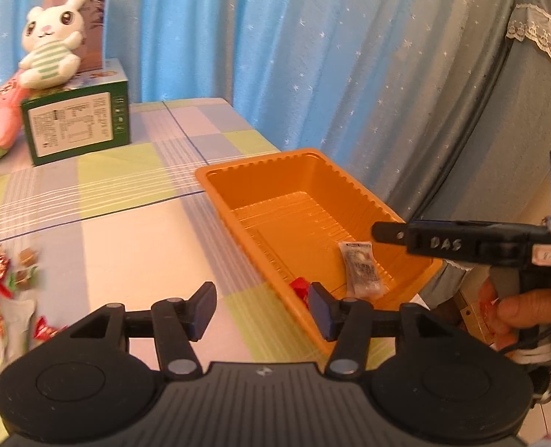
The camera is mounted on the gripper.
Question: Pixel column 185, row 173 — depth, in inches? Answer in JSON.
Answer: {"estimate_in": 16.8}

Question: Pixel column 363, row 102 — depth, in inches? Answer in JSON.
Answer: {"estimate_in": 35.8}

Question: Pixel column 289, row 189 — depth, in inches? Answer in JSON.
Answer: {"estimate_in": 17.4}

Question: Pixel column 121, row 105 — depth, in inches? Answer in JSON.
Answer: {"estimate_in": 15.7}

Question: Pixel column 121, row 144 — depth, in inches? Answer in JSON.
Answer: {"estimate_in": 17.5}

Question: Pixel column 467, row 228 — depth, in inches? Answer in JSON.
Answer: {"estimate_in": 5.7}

